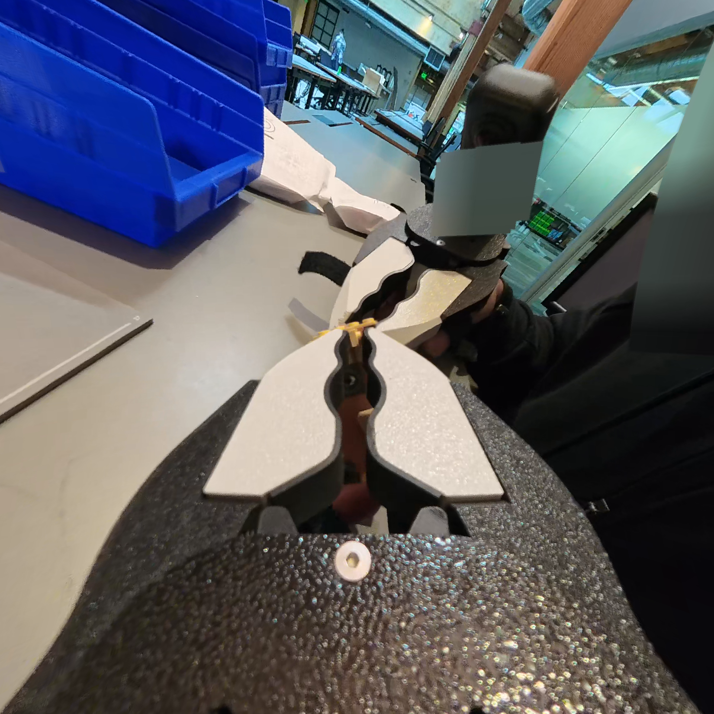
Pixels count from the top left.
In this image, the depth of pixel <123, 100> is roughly 17 cm.
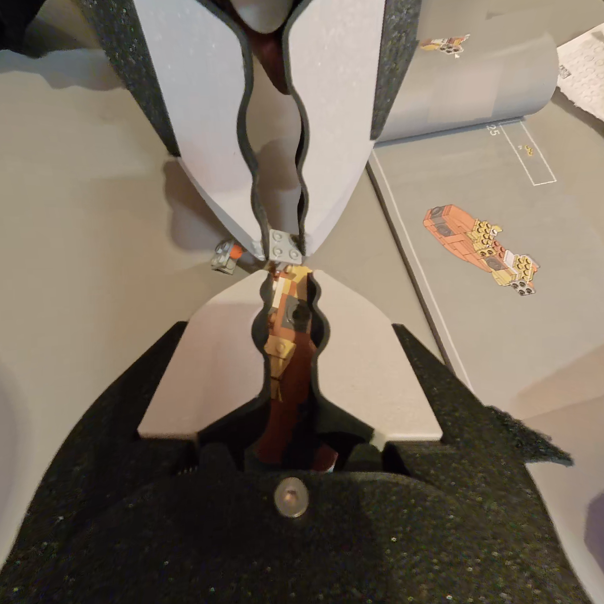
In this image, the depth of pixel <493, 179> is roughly 20 cm.
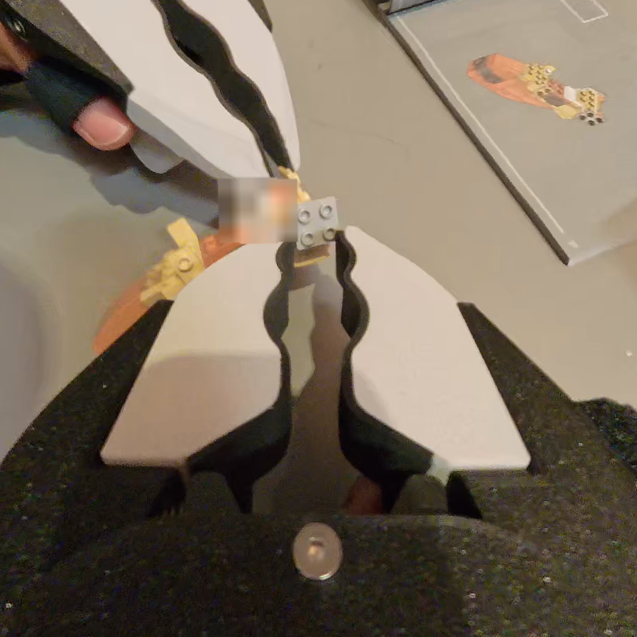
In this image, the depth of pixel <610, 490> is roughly 6 cm.
